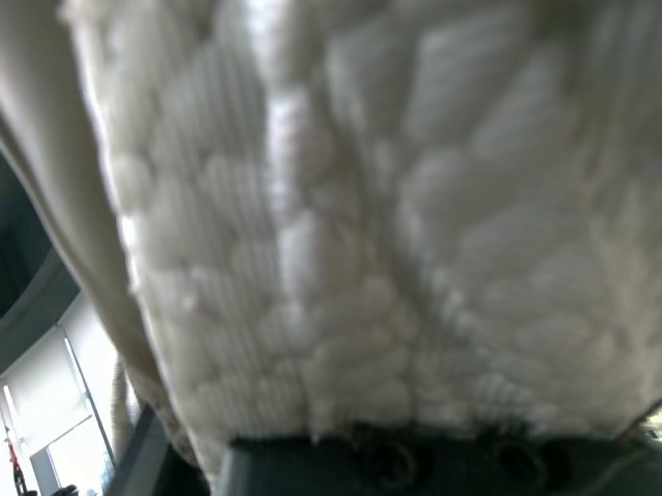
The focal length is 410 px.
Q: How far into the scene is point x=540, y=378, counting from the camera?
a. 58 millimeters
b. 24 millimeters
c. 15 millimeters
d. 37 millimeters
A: a. 58 millimeters
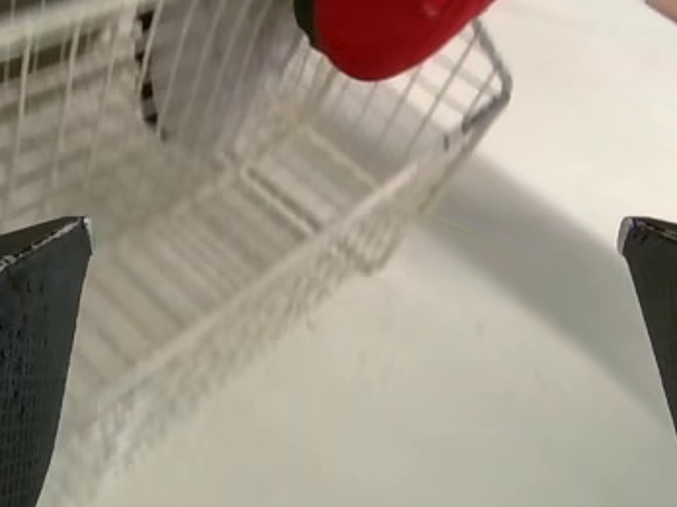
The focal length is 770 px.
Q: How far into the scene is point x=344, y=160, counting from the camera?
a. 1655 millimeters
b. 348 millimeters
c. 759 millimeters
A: b. 348 millimeters
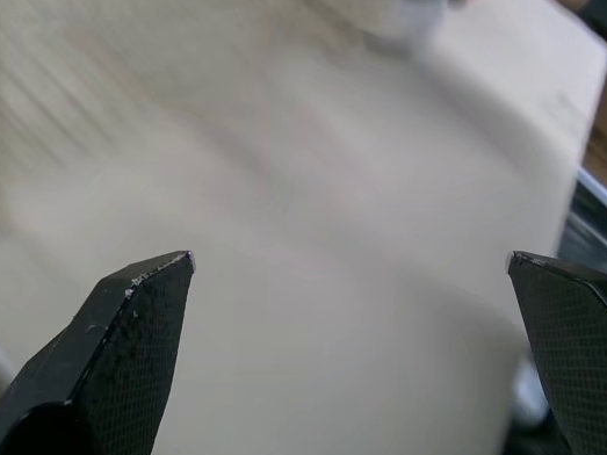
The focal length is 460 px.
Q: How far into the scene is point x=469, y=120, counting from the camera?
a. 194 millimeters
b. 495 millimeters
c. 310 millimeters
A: c. 310 millimeters
